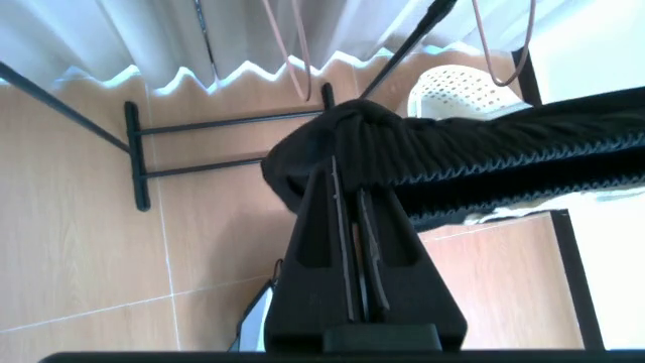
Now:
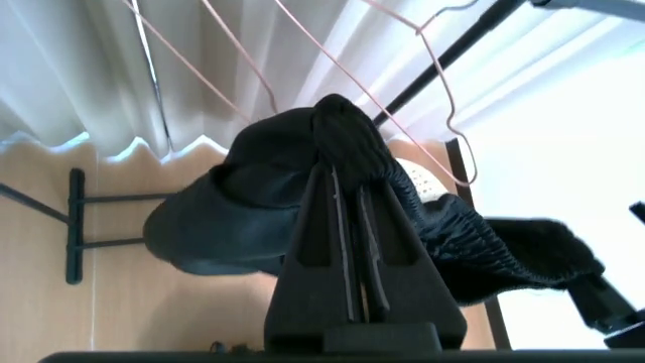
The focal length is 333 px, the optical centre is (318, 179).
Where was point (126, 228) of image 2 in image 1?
[183, 157]
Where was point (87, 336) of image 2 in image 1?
[162, 256]
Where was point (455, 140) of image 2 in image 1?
[522, 48]
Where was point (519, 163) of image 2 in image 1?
[608, 63]
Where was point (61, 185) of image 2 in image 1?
[118, 118]
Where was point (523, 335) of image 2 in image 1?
[597, 255]
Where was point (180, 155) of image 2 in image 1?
[226, 83]
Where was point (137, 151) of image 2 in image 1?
[184, 81]
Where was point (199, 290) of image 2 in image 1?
[258, 215]
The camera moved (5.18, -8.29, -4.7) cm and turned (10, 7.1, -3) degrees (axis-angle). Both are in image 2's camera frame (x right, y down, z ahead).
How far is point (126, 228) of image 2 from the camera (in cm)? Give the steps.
Same point in image 1: (183, 157)
Lens distortion: small
Corrected for the turn = (183, 157) rotated by (-10, -7.1, 3) degrees = (132, 207)
Disparity in y = 207 - 228 = -21 px
Pixels from centre = 207 - 179 = 28 px
Depth = (focal length × move down - pixels from centre × move ahead) / disparity = (333 × (-8.29) - 28 × (-4.7)) / (-21) = (-2760.57 - (-131.6)) / (-21) = -2628.97 / (-21) = 125.2 cm
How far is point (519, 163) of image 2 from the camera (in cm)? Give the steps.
Same point in image 1: (608, 63)
Lens distortion: small
Corrected for the turn = (608, 63) rotated by (-10, -7.1, 3) degrees = (537, 145)
Disparity in x = 537 - 519 = 18 px
Pixels from centre = 537 - 318 = 219 px
Depth = (focal length × move right - pixels from centre × move ahead) / disparity = (333 × 5.18 - 219 × (-4.7)) / 18 = (1724.94 - (-1029.3)) / 18 = 2754.24 / 18 = 153.0 cm
